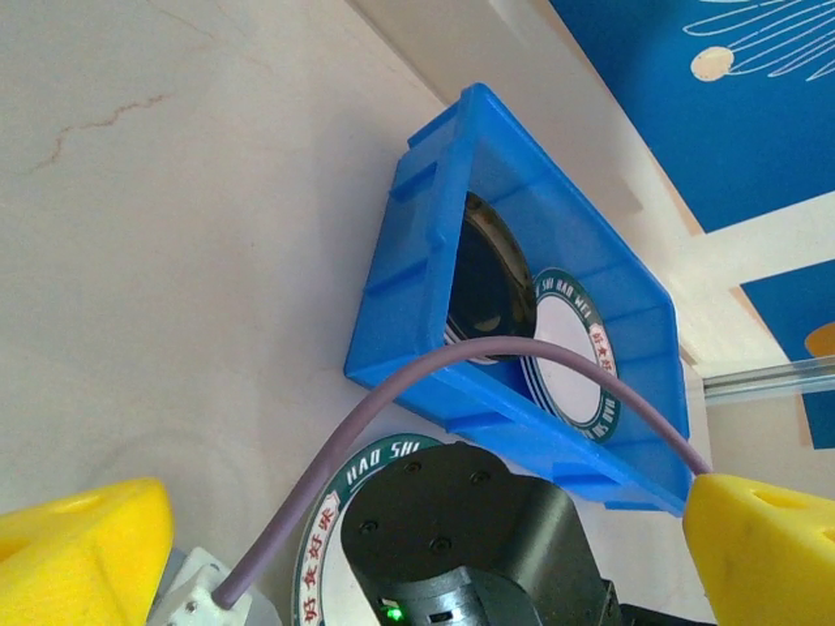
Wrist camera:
Input: Answer up or down. In the frame, which way is the bin at (431, 261) from the lettered plate at (333, 501)?
Output: up
Input: Which direction, right or left, takes the gripper farther from the lettered plate at (333, 501)?
Output: right
